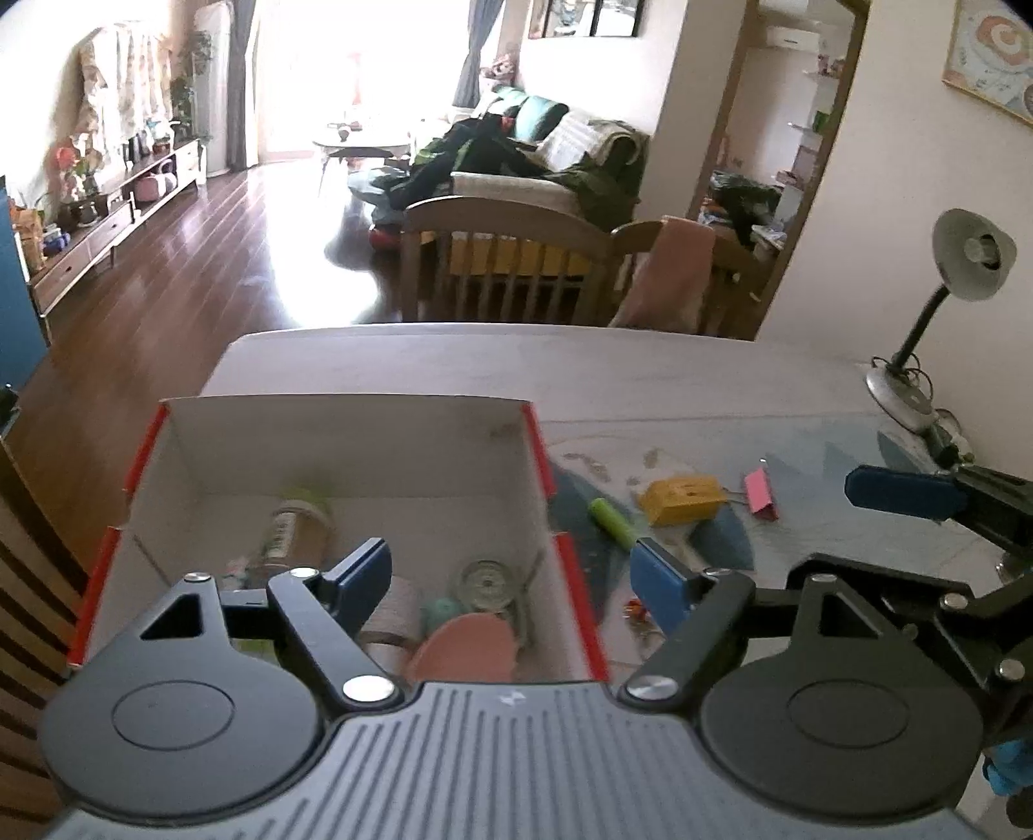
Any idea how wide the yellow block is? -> around 4.5 centimetres
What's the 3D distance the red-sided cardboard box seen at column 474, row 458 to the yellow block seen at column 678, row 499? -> around 18.0 centimetres
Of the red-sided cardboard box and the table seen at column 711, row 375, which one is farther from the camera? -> the table
